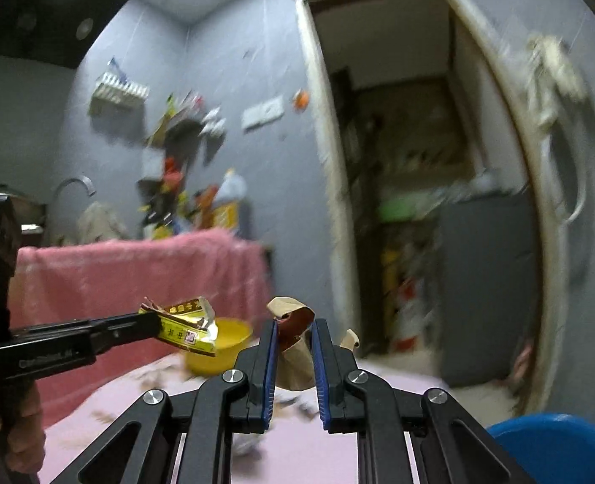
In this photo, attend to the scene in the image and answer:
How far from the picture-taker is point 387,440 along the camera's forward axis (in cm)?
4.9

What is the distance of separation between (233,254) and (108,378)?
0.428 metres

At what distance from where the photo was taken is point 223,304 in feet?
1.978

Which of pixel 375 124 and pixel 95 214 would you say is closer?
pixel 95 214

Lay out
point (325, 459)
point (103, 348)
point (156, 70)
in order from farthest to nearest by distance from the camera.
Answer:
point (156, 70)
point (325, 459)
point (103, 348)

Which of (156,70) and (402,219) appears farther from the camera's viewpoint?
(402,219)

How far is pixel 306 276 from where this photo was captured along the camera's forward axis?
82.2 centimetres

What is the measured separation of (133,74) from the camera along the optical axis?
2.879 feet

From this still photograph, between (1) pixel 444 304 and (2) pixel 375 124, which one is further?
(2) pixel 375 124

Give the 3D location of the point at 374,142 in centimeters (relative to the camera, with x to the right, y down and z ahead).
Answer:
(62.3, -81.4, 194.5)

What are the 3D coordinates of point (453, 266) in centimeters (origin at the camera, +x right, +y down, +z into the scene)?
(64.8, 9.2, 93.3)

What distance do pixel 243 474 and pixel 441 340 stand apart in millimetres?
1087

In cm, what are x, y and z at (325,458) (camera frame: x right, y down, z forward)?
(3.0, 21.2, 18.8)

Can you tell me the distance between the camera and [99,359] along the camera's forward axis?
1.023 feet

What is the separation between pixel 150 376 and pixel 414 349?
61.15 inches

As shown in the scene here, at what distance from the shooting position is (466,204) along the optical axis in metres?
0.911

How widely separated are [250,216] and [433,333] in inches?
52.18

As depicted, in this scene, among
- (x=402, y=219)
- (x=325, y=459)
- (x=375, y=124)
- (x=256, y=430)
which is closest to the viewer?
(x=256, y=430)

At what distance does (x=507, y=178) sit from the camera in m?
1.047

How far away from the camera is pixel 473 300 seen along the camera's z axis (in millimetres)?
892

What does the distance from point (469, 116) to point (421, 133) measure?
442mm

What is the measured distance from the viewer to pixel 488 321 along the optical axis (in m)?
0.854

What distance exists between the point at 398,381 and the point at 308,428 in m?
0.157
